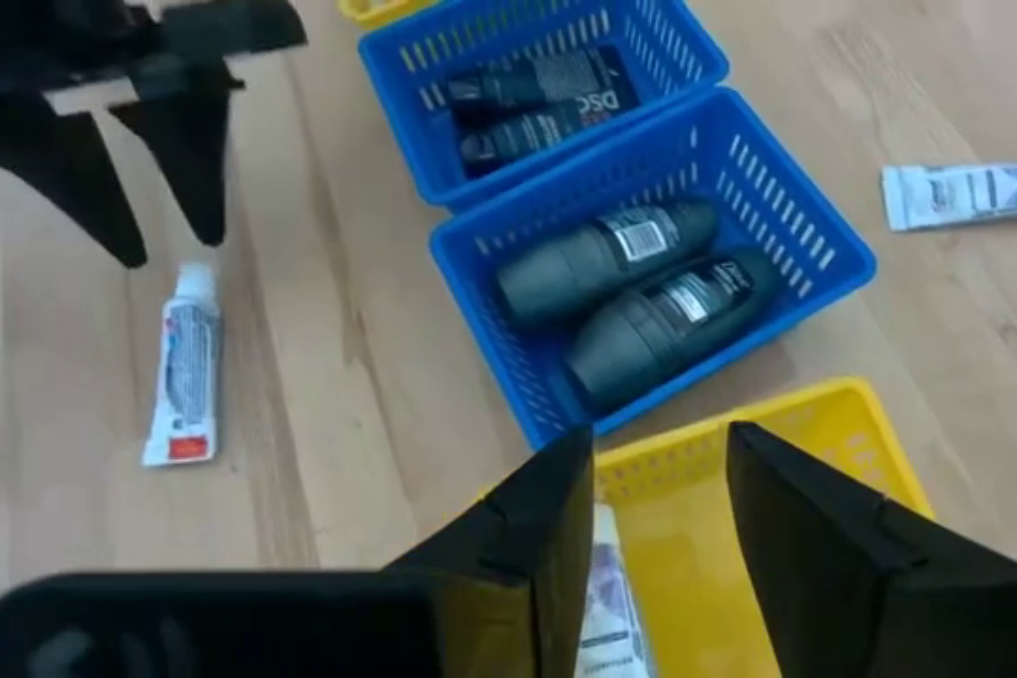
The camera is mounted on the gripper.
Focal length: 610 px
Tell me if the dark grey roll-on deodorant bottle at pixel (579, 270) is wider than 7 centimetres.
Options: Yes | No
No

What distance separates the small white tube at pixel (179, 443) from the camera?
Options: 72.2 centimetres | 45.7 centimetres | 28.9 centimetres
28.9 centimetres

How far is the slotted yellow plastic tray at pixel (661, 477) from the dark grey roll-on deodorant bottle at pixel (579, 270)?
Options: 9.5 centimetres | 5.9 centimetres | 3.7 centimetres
9.5 centimetres

